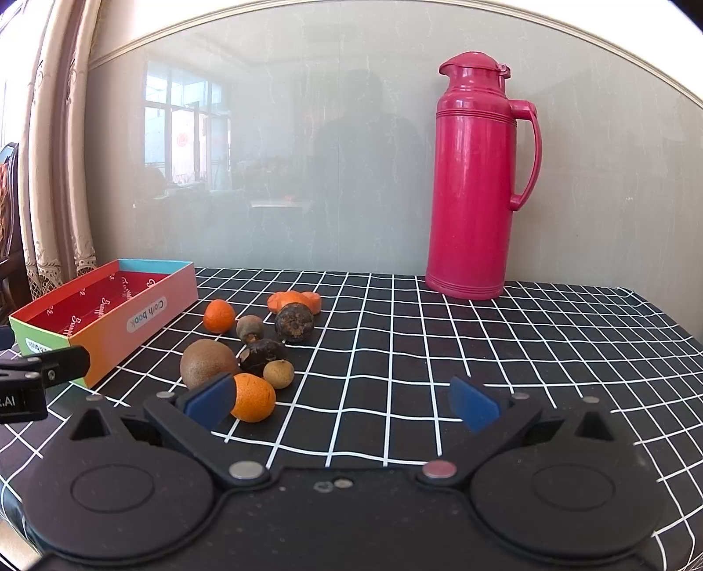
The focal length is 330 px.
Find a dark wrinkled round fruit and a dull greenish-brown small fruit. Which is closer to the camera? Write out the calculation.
Dark wrinkled round fruit: at (294, 324), depth ≈ 34.6 cm
Dull greenish-brown small fruit: at (279, 373), depth ≈ 27.1 cm
Comparison: 27.1 < 34.6
Answer: dull greenish-brown small fruit
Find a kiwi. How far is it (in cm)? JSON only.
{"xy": [206, 357], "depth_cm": 24.8}
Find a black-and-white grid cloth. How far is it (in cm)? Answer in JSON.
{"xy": [364, 399], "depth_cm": 26.7}
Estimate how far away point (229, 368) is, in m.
0.251
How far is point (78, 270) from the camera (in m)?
0.598
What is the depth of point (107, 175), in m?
0.601
